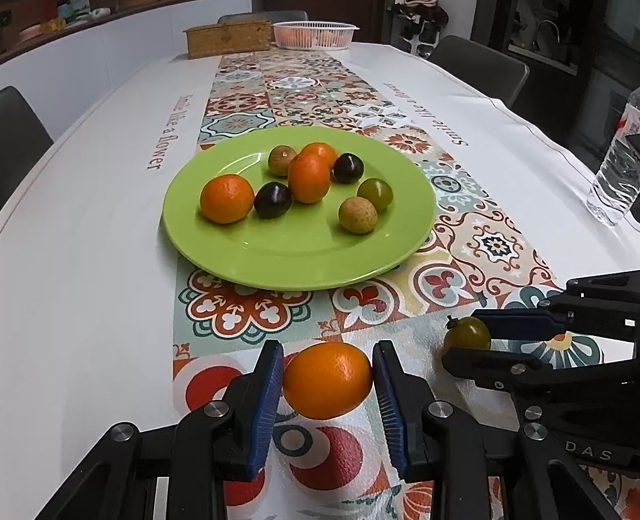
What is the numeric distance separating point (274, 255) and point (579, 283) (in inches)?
7.49

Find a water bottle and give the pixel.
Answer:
(617, 169)

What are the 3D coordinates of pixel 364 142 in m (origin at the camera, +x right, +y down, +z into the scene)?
(0.043, -0.117, 0.306)

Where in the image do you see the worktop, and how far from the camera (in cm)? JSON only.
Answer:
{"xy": [68, 277], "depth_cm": 19.9}

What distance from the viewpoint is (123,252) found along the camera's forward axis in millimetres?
220

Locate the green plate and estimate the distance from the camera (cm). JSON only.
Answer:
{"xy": [236, 256], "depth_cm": 19.9}

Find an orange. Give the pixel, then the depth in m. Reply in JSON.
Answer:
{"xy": [328, 379], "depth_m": 0.105}

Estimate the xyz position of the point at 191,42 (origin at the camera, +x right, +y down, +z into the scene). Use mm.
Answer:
(-372, -628, 724)

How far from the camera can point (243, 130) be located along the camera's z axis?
0.363 m

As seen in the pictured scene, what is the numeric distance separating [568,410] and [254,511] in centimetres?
13.8

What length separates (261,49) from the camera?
787 mm

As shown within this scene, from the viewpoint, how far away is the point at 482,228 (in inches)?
9.94

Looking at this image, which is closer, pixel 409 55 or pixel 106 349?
pixel 106 349

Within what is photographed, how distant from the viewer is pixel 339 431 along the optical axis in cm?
14.1

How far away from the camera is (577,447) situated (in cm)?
6.7

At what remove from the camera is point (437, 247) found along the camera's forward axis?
233 millimetres

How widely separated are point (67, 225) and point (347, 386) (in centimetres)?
29.9

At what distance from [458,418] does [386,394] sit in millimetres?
25

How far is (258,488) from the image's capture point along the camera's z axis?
12.0 cm

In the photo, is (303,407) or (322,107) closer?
(303,407)

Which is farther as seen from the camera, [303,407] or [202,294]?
[202,294]
